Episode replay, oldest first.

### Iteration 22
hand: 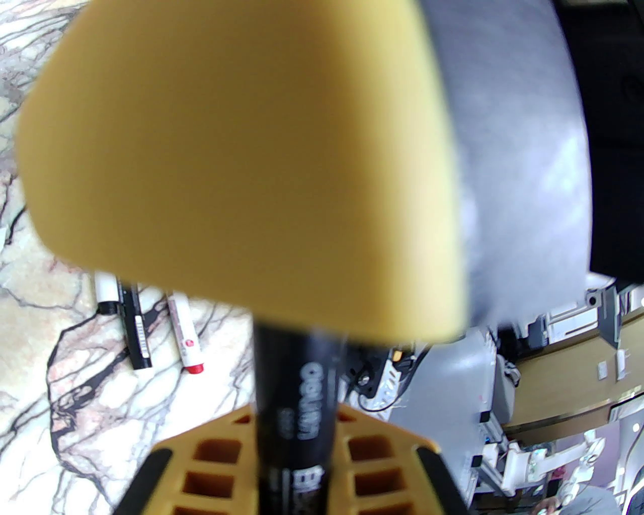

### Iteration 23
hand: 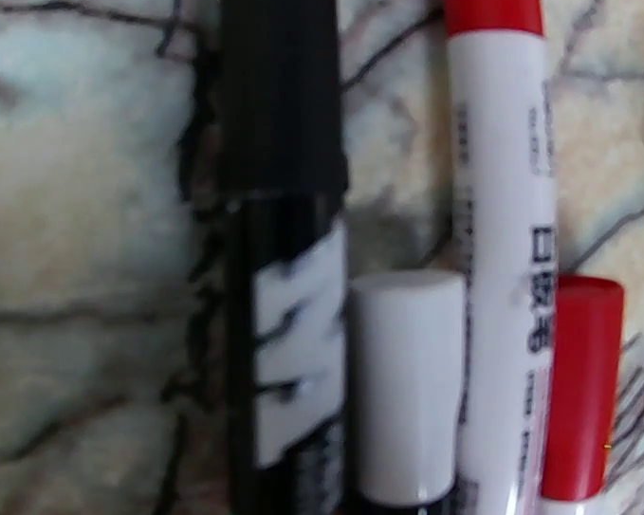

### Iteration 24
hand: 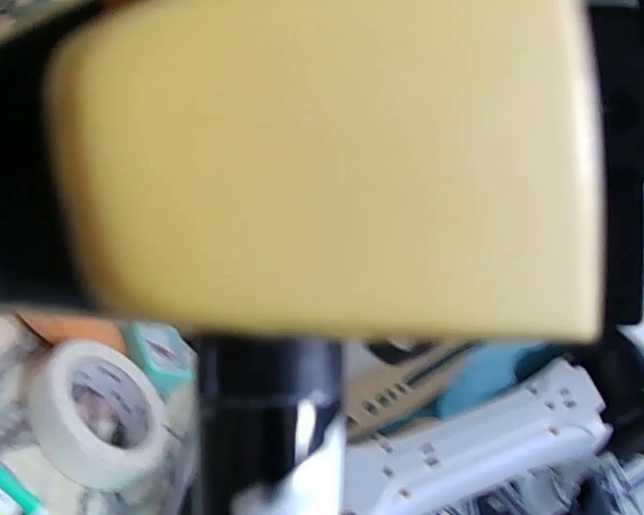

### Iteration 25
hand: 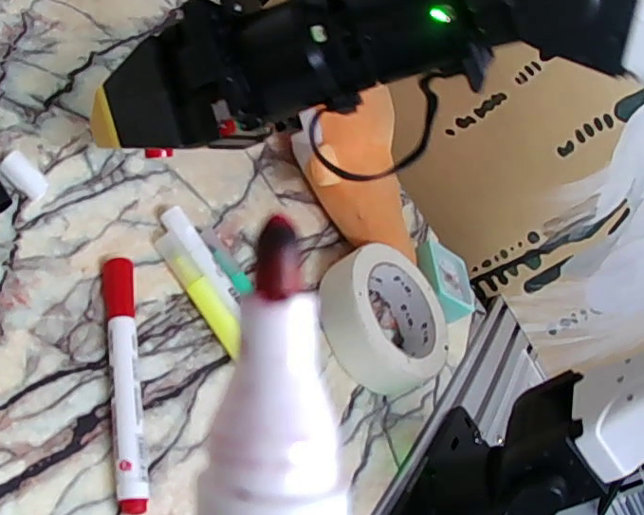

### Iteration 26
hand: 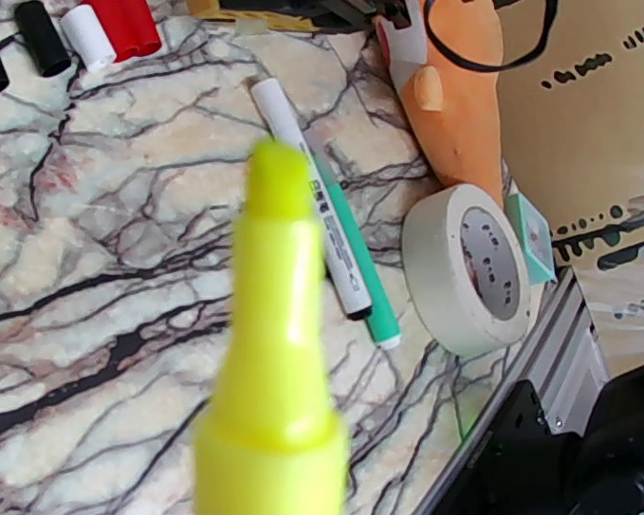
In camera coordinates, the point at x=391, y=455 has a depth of 34.5 cm.
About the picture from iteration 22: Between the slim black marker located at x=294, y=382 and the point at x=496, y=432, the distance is 86.4 cm.
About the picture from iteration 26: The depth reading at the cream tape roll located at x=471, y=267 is 42.8 cm.
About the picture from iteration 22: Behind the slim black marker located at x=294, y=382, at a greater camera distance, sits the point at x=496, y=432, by 55.5 cm.
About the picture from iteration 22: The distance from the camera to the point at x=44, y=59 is 21.3 cm.
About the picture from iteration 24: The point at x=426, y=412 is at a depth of 75.4 cm.
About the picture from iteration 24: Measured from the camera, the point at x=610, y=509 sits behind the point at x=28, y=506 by 258.5 cm.
